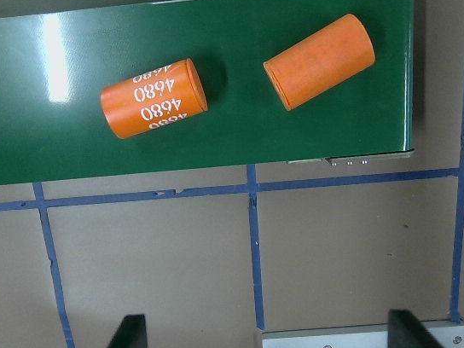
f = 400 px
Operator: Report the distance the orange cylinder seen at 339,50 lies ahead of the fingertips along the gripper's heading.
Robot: 179 millimeters
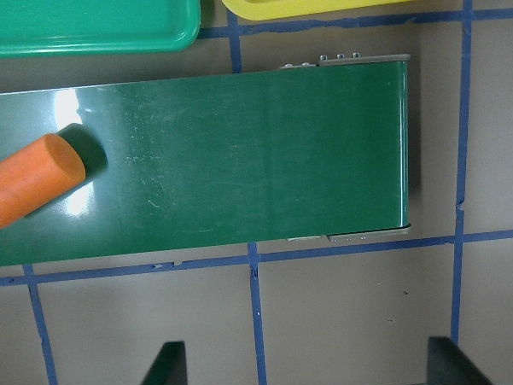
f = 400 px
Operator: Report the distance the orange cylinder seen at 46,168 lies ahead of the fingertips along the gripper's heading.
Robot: 171 millimeters
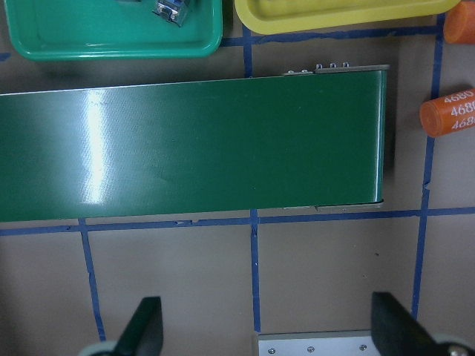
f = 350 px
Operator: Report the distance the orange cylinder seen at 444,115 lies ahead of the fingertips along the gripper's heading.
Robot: 257 millimeters
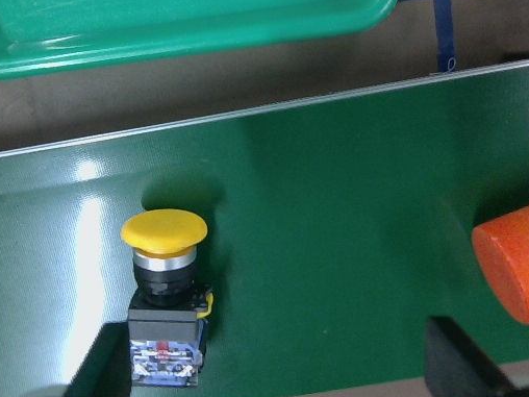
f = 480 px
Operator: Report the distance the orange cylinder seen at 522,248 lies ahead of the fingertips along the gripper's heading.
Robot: 42 millimeters
